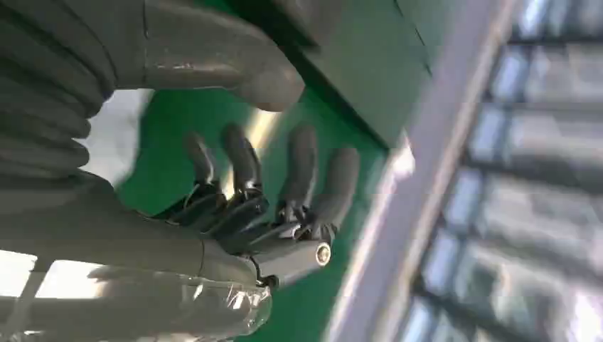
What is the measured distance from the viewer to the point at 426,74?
0.610 m
